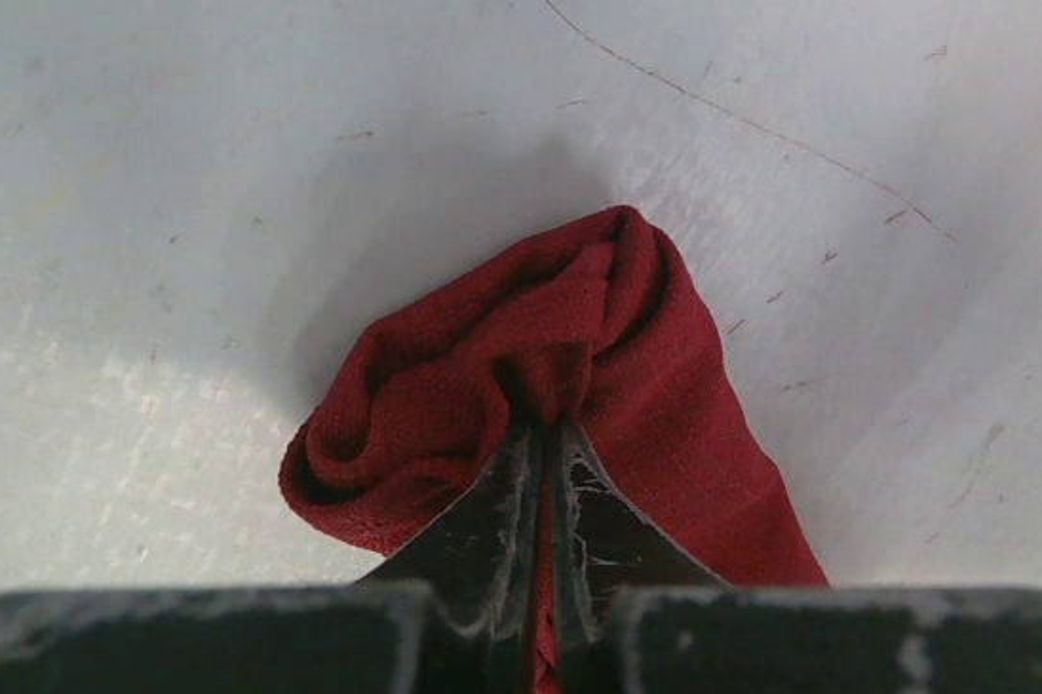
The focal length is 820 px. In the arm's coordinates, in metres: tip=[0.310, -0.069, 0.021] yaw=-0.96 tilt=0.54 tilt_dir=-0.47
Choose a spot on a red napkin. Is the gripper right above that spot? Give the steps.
Red napkin: at (571, 333)
Spot straight below the gripper: (514, 393)
Gap right in the image ≈ 0.002 m
Gap up in the image ≈ 0.025 m
Image right, in the arm's axes = (cos(yaw), sin(yaw)) = (cos(-0.96), sin(-0.96)) = (0.574, -0.819)
Image up, in the arm's axes = (-sin(yaw), cos(yaw)) = (0.819, 0.574)
Move = gap right × image right + gap up × image up = 0.002 × (0.574, -0.819) + 0.025 × (0.819, 0.574) = (0.022, 0.013) m
Goal = tip + move = (0.310, -0.069) + (0.022, 0.013) = (0.332, -0.056) m
Length of the move = √(0.022² + 0.013²) = 0.026 m
Lined up (within 0.02 m)? 0.026 ≥ 0.02, so no
